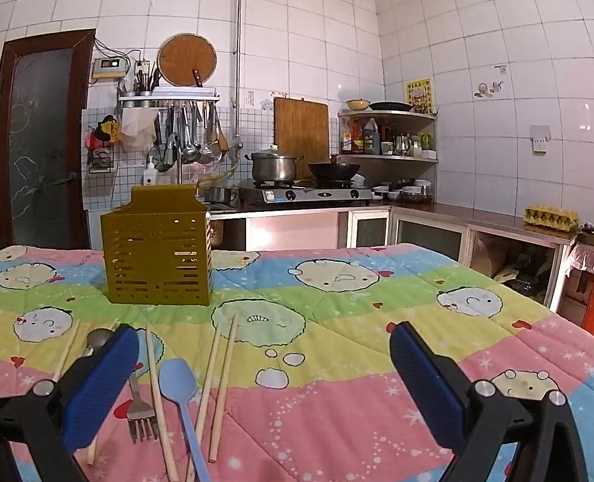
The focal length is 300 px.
i need the depth for the spot at (448, 55)
Answer: ~171 cm.
How far is the spot at (424, 60) from me, looking through this camera?
Answer: ~190 cm.
What's the z-distance of the spot at (111, 233) from the camera?
Answer: ~35 cm.
Tell me the depth offset from the spot at (130, 439) to the spot at (169, 174).
Answer: ~143 cm.
